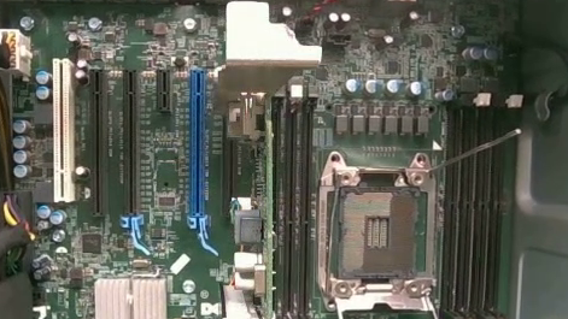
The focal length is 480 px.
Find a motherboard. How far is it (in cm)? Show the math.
Pixel: (150, 185)
Opposite edges: (32, 196), (509, 190)
Apparent size = √((509 - 32)² + (196 - 190)²) = 477 px
Actual size ≈ 30.5 cm
Depth = focal length × actual size / apparent size = 480 × 30.5 / 477 = 30.7 cm
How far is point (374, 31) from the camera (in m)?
0.297
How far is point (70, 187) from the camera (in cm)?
28.9
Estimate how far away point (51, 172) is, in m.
0.296
